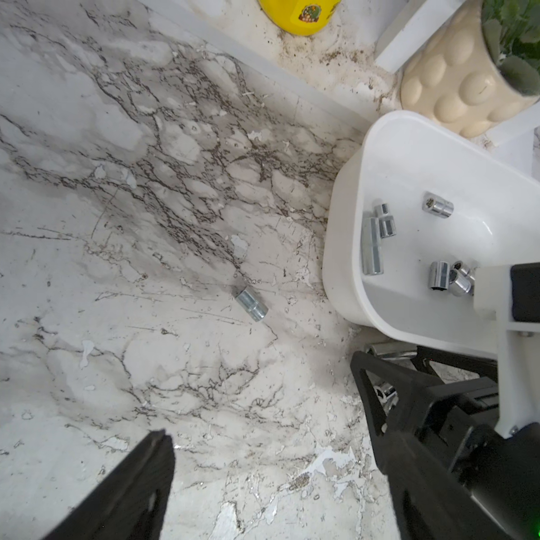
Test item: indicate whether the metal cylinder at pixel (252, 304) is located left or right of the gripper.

left

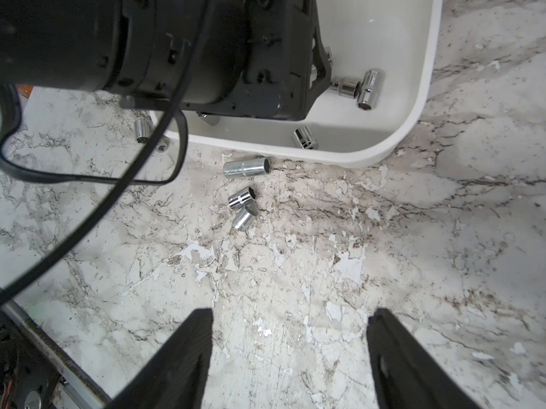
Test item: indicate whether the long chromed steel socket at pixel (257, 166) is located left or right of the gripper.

left

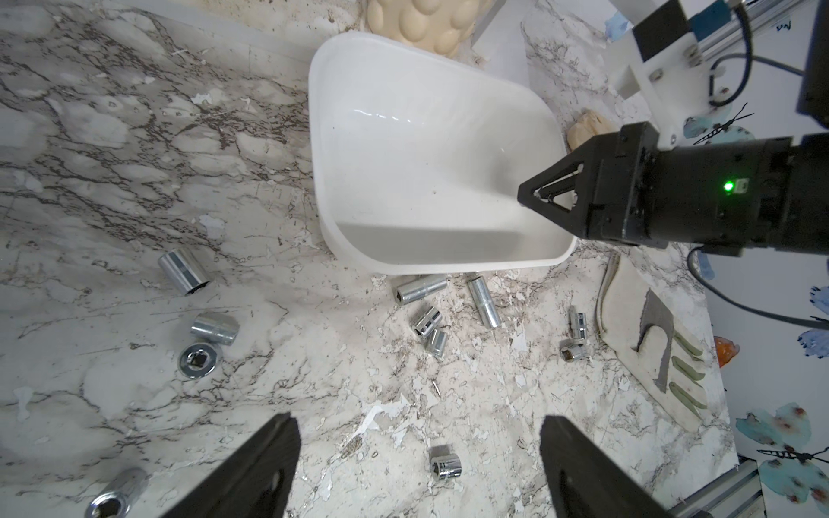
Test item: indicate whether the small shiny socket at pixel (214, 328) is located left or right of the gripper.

left

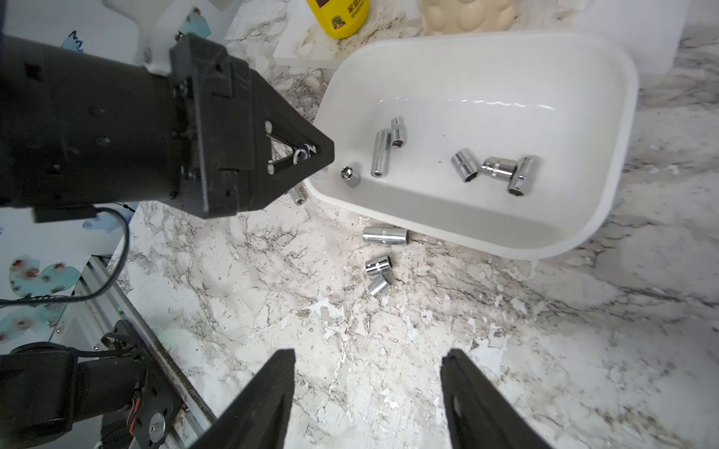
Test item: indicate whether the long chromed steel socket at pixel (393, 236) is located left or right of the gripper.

right

